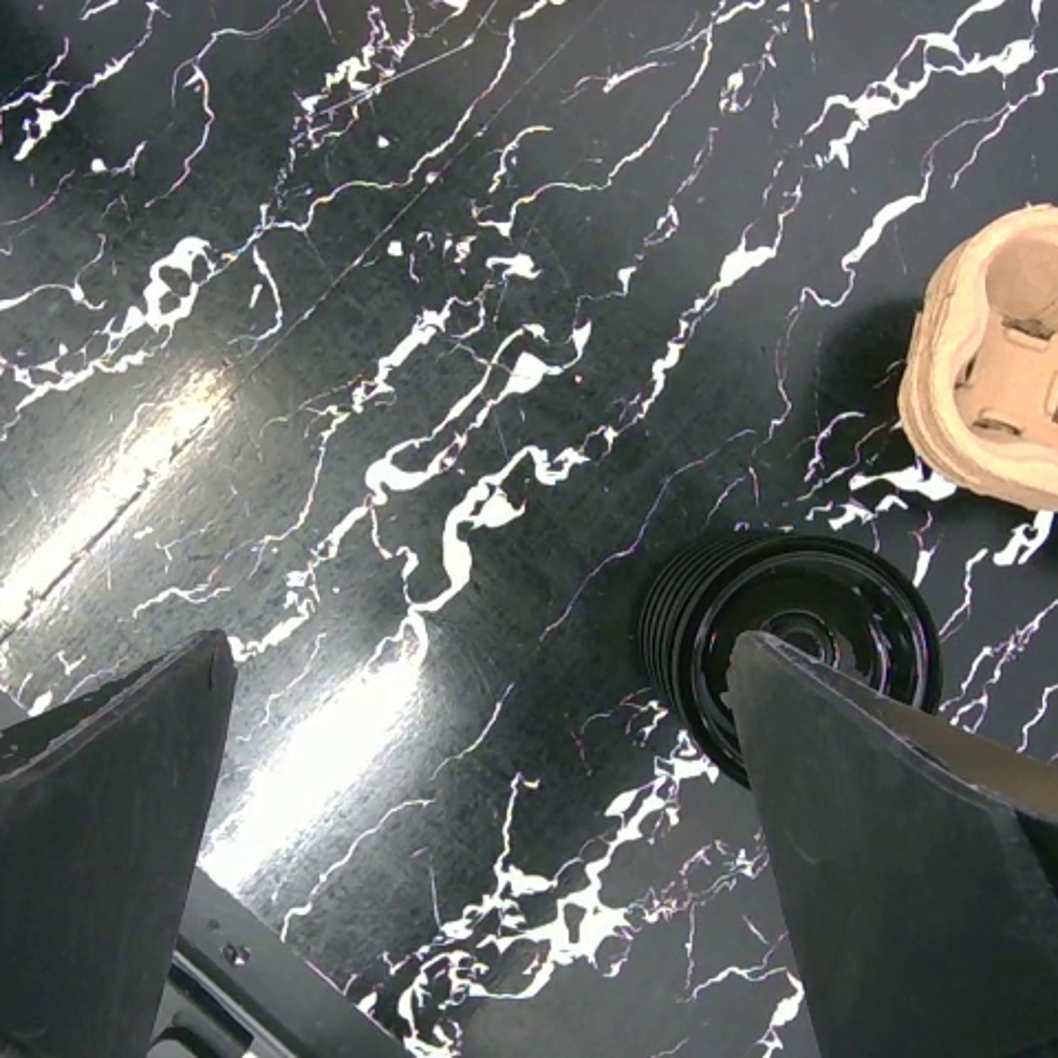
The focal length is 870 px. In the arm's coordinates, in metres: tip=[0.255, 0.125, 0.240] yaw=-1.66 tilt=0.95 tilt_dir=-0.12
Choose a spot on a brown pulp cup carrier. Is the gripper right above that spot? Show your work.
Brown pulp cup carrier: pixel (1041, 397)
Where the gripper would land: (464, 625)
Error right in the image ≈ 0.245 m
Error up in the image ≈ 0.094 m
Image right, in the arm's axes = (cos(yaw), sin(yaw)) = (cos(-1.66), sin(-1.66)) = (-0.089, -0.996)
Image up, in the arm's axes = (-sin(yaw), cos(yaw)) = (0.996, -0.089)
Move = error right · image right + error up · image up = 0.245 · (-0.089, -0.996) + 0.094 · (0.996, -0.089) = (0.072, -0.252) m
New position = tip + move = (0.255, 0.125) + (0.072, -0.252) = (0.327, -0.127) m
Distance to move = √(0.072² + (-0.252)²) = 0.262 m
Lined up (within 0.02 m)? 0.262 ≥ 0.02, so no
